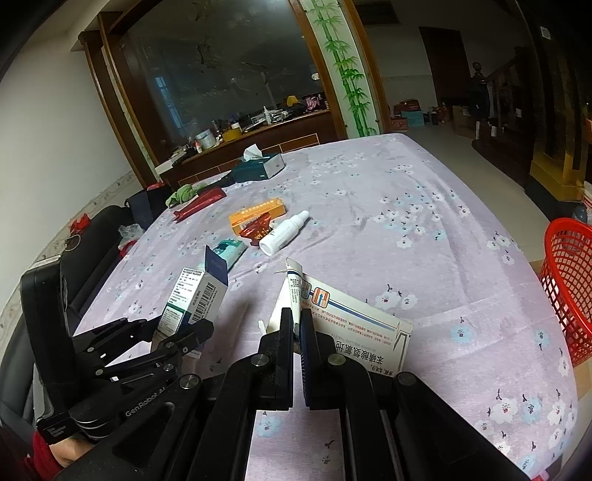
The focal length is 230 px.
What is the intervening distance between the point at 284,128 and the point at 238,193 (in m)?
0.660

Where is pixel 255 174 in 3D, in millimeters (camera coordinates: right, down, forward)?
(-105, -235, 621)

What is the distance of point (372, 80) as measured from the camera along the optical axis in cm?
83.2

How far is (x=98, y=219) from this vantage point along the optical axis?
110.0 centimetres

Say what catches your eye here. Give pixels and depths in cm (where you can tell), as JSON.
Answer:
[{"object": "red mesh basket", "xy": [570, 289]}, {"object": "white bottle", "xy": [282, 232], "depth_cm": 33.1}, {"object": "opened white carton", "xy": [355, 322], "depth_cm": 13.2}]

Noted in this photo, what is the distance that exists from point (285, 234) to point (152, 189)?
136.9 cm

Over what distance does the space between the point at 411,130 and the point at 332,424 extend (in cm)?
411.8

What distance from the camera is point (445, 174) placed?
0.356 m

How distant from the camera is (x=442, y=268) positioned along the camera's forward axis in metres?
0.214

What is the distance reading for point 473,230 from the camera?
0.228 m

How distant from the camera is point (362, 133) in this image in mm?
1140

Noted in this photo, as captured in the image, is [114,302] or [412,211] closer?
[412,211]

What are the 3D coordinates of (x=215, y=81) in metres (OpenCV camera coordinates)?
(-0.457, -1.048, 1.019)

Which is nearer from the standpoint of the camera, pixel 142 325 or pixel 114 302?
pixel 142 325

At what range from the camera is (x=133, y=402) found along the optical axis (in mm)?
83

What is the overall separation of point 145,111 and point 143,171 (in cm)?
48.8

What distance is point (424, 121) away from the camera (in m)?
3.087

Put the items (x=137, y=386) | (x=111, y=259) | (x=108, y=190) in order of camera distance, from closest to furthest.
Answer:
(x=137, y=386) < (x=111, y=259) < (x=108, y=190)
